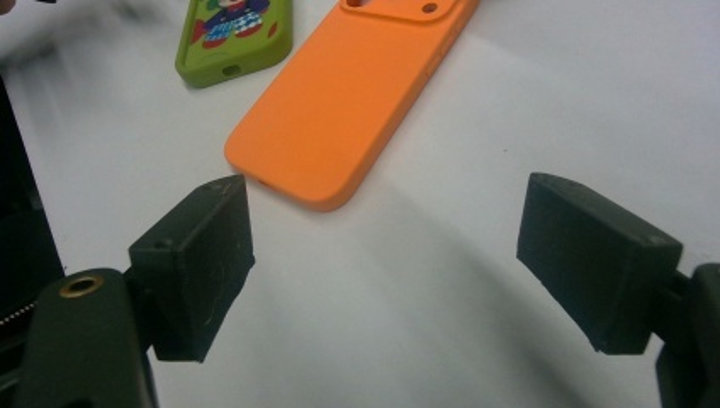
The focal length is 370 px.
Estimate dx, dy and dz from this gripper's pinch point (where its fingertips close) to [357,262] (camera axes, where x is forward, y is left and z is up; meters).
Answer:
(0.033, 0.010, -0.017)

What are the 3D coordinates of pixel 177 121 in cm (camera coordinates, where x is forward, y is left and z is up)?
(22.2, 11.0, 5.0)

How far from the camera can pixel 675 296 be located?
0.063 m

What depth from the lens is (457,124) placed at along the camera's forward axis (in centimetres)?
16.3

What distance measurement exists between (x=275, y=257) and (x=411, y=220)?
6.0 centimetres

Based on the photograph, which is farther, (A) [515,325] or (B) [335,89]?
(B) [335,89]

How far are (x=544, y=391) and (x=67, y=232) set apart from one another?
0.241m

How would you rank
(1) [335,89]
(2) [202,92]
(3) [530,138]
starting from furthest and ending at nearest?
(2) [202,92] → (1) [335,89] → (3) [530,138]

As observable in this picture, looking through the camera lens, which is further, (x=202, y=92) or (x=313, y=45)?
(x=202, y=92)

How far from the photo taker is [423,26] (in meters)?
0.181

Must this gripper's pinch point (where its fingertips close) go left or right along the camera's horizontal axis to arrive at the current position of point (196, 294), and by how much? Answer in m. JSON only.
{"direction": "left", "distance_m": 0.040}

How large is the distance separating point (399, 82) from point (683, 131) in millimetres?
109

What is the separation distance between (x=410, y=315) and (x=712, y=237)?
0.320 feet

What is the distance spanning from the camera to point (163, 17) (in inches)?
11.40

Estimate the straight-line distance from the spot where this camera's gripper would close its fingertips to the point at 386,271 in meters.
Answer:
0.034

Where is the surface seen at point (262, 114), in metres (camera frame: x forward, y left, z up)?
(0.186, 0.049, 0.045)

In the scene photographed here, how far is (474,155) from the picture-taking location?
0.502 feet

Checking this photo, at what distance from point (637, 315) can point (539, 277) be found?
0.081 ft

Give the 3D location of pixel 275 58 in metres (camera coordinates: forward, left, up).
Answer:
(0.218, 0.049, 0.086)

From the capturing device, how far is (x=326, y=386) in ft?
0.418

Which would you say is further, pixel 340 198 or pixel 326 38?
pixel 326 38

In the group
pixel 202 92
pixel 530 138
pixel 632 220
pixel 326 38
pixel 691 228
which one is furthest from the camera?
pixel 202 92

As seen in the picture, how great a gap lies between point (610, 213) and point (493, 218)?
0.064 meters

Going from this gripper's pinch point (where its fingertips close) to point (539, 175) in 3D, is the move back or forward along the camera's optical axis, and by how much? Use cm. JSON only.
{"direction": "back", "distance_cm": 1.9}

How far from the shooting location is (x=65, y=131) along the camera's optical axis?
254mm

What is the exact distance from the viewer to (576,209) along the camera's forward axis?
0.078 m

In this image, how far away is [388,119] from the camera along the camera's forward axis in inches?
6.36
